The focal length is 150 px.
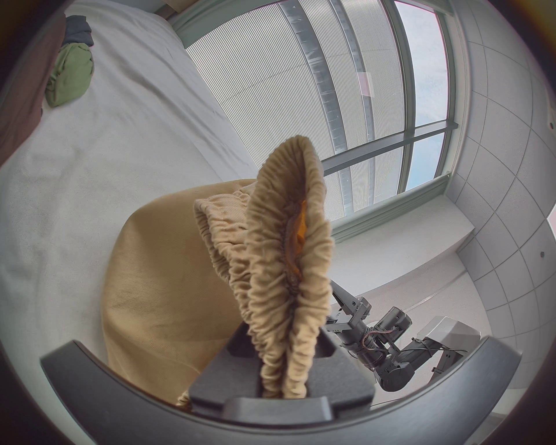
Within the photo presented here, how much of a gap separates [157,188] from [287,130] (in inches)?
45.86

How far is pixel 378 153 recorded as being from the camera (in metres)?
1.231

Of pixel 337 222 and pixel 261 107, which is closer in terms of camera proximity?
pixel 261 107

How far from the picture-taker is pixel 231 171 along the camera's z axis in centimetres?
58.1

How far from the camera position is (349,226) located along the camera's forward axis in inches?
71.73

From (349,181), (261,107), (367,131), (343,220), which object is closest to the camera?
(261,107)

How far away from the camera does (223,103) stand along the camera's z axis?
0.856 m

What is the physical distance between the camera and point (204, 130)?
451 millimetres

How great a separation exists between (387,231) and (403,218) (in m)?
0.348

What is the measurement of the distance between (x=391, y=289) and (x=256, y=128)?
8.571 ft

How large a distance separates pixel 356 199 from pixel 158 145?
189.4 cm

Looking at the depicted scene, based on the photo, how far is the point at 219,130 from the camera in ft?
1.962

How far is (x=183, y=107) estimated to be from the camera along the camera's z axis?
0.351 metres

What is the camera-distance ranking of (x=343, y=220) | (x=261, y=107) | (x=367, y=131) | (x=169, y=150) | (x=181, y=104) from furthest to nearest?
(x=343, y=220) > (x=367, y=131) > (x=261, y=107) > (x=181, y=104) > (x=169, y=150)

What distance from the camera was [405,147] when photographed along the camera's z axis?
127.9 cm

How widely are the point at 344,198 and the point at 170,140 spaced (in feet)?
5.601

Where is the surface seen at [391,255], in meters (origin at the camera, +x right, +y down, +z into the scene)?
(1.489, 0.430, 1.662)

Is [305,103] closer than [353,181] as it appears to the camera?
Yes

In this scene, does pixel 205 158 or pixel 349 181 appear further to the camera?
pixel 349 181

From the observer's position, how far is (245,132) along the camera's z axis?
1.057 meters

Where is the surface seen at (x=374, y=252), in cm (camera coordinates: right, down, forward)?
(128.1, 40.1, 177.2)

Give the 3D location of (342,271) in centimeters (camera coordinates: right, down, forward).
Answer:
(83.9, 63.5, 182.9)

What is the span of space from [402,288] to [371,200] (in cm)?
138.7
